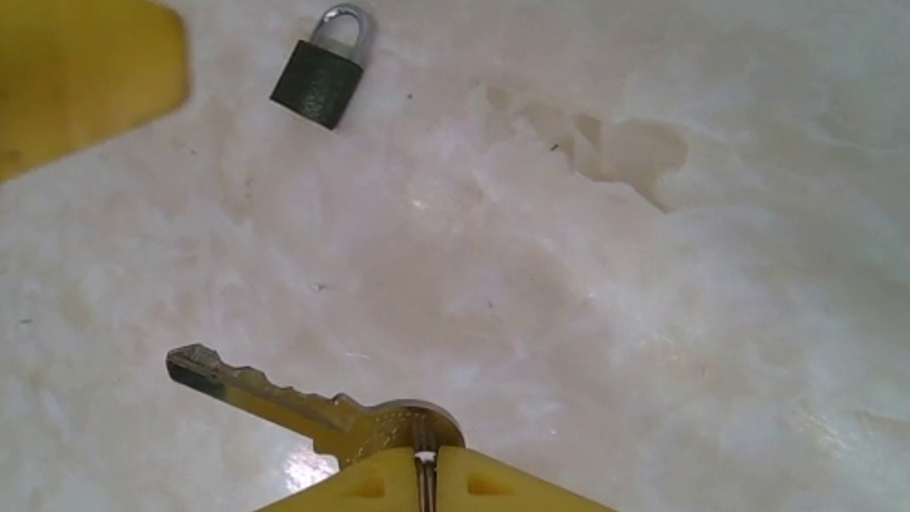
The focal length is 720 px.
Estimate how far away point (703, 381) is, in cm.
22.3
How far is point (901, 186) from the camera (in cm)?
21.1
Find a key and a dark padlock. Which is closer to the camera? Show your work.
Key: at (392, 429), depth ≈ 9.6 cm
Dark padlock: at (315, 86), depth ≈ 29.0 cm
Depths: 9.6 < 29.0
Closer to the camera: key
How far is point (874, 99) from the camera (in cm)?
21.9
